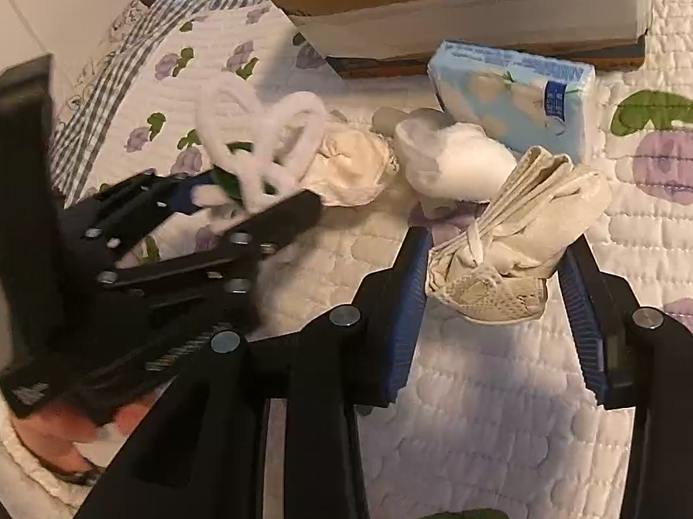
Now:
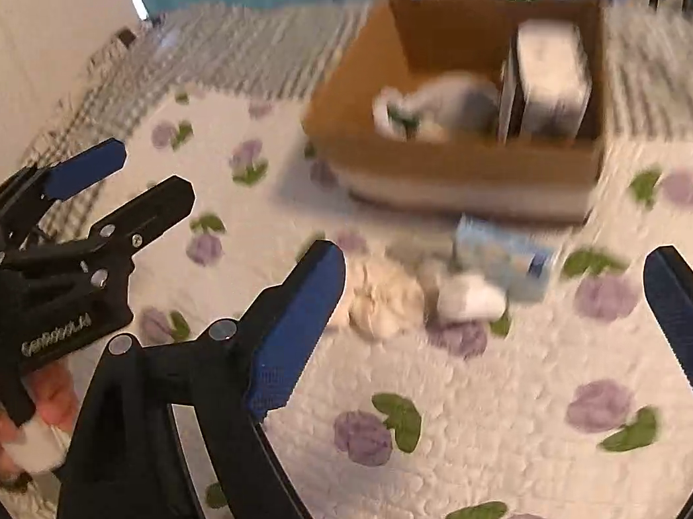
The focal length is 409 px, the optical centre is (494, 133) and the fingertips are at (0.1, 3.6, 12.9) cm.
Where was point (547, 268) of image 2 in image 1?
[574, 102]
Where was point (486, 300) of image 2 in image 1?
[482, 164]
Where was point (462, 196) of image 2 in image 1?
[451, 20]
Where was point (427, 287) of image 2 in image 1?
[399, 151]
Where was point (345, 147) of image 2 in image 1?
out of view
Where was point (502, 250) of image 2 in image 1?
[498, 76]
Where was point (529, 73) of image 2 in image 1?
out of view
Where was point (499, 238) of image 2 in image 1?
[494, 59]
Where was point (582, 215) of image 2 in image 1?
[634, 44]
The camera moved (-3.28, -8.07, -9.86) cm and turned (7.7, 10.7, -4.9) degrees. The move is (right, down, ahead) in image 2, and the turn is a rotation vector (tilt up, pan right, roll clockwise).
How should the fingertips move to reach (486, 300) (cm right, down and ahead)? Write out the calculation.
Match in image 1: (482, 164)
Lens distortion: small
With the camera's turn undone = (482, 164) rotated by (-7.7, -10.7, 4.9) degrees = (398, 217)
Parallax in x = 398 - 486 = -88 px
Pixels from centre = 398 - 494 = -96 px
Depth = (focal length * move right - pixels from centre * move ahead) / parallax = (409 * (-3.28) - (-96) * (-9.86)) / (-88) = (-1341.52 - 946.56) / (-88) = -2288.08 / (-88) = 26.0 cm
Right of the camera ~ -0.6 cm
Down from the camera ~ 11.3 cm
Offset = (right, down, depth) - fingertips = (-0.6, 11.3, 26.0) - (0.1, 3.6, 12.9) = (-0.7, 7.7, 13.1) cm
Is that point where the fingertips would close? no
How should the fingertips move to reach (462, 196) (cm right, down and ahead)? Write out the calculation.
Match in image 1: (451, 20)
Lens distortion: small
With the camera's turn undone = (451, 20) rotated by (-7.7, -10.7, 4.9) degrees = (381, 68)
Parallax in y = 68 - 196 = -128 px
Pixels from centre = 68 - 133 = -65 px
Depth = (focal length * move down - pixels from centre * move ahead) / parallax = (409 * (-8.07) - (-65) * (-9.86)) / (-128) = (-3300.63 - 640.9) / (-128) = -3941.53 / (-128) = 30.8 cm
Right of the camera = (x - centre x) * depth / focal length = (462 - 494) * 30.8 / 409 = -2.4 cm
Down from the camera = (y - centre y) * depth / focal length = (196 - 133) * 30.8 / 409 = 4.7 cm
Offset = (right, down, depth) - fingertips = (-2.4, 4.7, 30.8) - (0.1, 3.6, 12.9) = (-2.5, 1.1, 17.9) cm
Is that point where the fingertips would close? no
